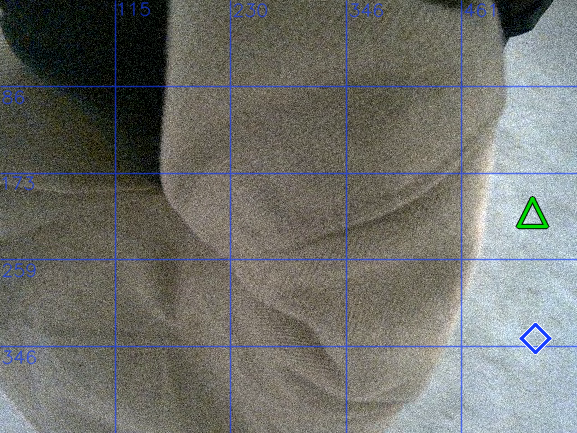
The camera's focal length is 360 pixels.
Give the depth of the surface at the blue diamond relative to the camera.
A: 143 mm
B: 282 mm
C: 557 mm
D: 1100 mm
C: 557 mm

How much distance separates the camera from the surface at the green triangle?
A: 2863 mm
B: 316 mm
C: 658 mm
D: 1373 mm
C: 658 mm

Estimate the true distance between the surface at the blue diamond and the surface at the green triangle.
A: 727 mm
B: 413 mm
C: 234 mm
C: 234 mm

